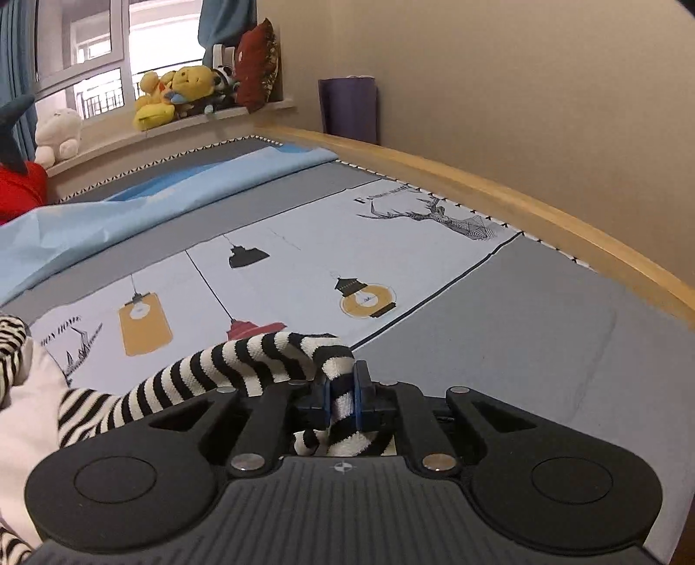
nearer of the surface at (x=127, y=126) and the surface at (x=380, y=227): The surface at (x=380, y=227)
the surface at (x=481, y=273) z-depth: 14.5 inches
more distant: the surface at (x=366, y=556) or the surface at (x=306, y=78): The surface at (x=306, y=78)
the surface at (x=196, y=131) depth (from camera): 39.4 inches
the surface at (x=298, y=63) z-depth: 40.2 inches
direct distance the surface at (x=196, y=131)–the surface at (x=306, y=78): 18.3 inches
